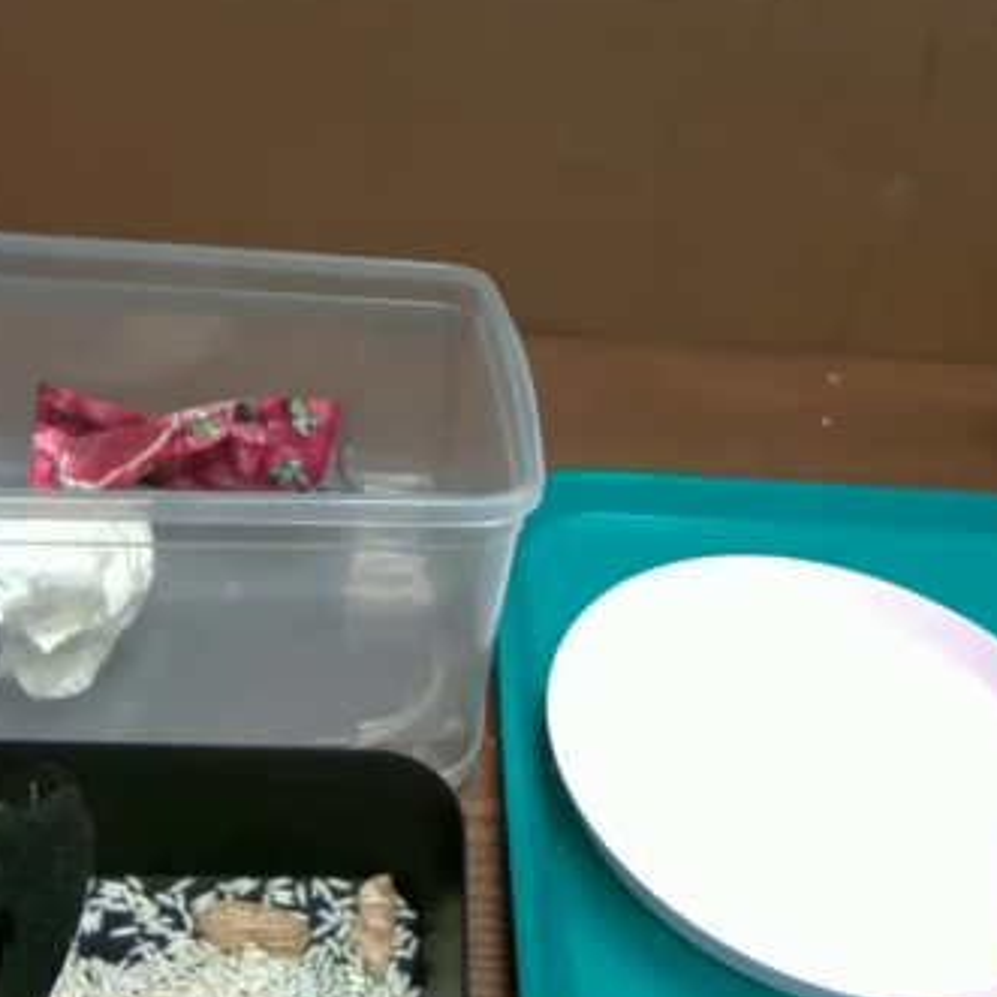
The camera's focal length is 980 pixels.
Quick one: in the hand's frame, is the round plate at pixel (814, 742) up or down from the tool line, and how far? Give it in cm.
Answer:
down by 15.5
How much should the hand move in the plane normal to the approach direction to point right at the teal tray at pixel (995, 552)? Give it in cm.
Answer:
right by 20.7, then down by 16.4
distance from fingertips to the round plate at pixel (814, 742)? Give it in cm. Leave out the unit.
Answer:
25.9
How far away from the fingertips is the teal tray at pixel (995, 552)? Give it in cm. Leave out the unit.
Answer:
42.3
